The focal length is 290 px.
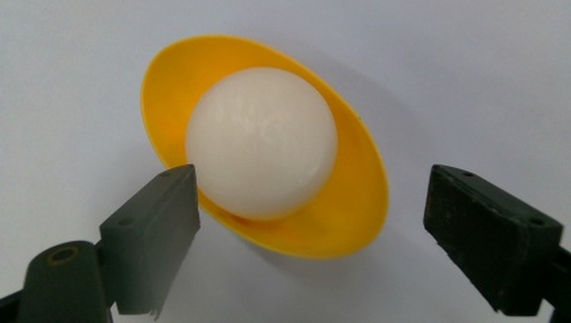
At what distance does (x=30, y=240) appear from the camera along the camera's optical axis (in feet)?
0.608

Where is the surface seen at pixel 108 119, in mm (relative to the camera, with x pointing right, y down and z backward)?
(-118, -29, -194)

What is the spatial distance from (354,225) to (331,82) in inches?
3.74

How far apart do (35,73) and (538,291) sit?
0.289 meters

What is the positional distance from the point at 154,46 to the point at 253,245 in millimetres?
150

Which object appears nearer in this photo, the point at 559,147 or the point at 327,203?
the point at 327,203

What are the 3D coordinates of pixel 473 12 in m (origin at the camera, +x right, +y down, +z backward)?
(0.116, -0.092, -0.178)

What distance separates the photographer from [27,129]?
200 millimetres

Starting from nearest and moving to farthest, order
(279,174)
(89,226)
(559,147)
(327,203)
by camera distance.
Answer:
(279,174), (327,203), (559,147), (89,226)

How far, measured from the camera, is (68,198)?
18.7 cm

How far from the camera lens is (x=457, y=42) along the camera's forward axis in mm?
176

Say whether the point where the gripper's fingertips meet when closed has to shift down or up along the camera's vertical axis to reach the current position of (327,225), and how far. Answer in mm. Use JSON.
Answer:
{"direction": "down", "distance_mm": 20}

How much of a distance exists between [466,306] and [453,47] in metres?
0.147

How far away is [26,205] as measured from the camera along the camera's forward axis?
0.190 metres

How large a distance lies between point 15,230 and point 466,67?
300 mm

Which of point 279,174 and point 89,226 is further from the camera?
point 89,226

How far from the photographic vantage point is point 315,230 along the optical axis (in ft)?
0.434

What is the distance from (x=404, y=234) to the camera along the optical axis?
0.529 feet

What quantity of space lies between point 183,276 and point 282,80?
127 mm

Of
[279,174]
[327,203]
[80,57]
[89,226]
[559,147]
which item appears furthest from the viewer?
[80,57]

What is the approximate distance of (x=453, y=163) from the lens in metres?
0.165

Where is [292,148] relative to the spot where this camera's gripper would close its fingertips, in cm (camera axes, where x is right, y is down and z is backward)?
(-0.6, -1.3, -0.1)

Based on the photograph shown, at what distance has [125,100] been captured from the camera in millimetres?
195

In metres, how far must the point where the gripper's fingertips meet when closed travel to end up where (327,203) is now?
0.032

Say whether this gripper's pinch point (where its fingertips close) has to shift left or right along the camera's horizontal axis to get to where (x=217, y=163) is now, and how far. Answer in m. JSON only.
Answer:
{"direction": "left", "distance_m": 0.036}

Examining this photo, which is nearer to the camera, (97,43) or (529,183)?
(529,183)

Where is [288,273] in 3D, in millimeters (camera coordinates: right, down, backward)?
(3, 63, -164)
